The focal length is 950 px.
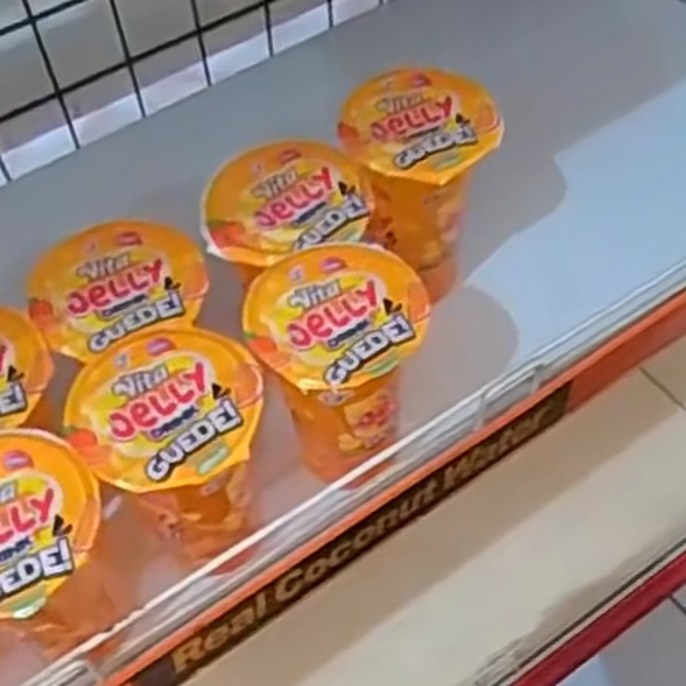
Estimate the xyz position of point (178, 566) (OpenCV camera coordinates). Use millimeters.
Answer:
(-75, 102, 424)

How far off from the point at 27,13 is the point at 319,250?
0.28m

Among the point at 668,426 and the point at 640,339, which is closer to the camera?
the point at 640,339

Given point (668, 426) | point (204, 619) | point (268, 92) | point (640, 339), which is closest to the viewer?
point (204, 619)

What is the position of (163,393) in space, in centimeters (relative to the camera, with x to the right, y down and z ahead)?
(-6.7, 1.9, 35.5)

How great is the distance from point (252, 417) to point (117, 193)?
0.37m

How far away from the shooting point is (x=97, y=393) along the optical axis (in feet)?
1.17

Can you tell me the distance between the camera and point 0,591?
31.0 centimetres

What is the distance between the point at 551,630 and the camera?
2.404ft

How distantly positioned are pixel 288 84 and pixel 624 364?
0.34 m

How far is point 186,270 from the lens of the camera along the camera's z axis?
15.53 inches

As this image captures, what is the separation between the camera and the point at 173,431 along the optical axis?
344 mm

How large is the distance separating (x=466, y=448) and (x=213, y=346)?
0.474 feet

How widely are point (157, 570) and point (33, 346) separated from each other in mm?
120

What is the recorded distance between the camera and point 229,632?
42.2 cm

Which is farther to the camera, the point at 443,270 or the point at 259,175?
the point at 443,270

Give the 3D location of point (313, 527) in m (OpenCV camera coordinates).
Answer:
(-0.013, 0.084, 0.427)

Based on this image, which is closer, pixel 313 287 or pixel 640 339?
pixel 313 287

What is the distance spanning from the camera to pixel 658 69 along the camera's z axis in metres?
0.67

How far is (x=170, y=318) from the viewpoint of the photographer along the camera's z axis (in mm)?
378

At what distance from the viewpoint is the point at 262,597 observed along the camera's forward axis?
42.4cm

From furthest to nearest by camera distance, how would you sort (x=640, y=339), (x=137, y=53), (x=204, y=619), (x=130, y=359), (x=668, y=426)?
(x=668, y=426) → (x=137, y=53) → (x=640, y=339) → (x=204, y=619) → (x=130, y=359)

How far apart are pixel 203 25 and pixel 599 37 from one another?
0.928 ft
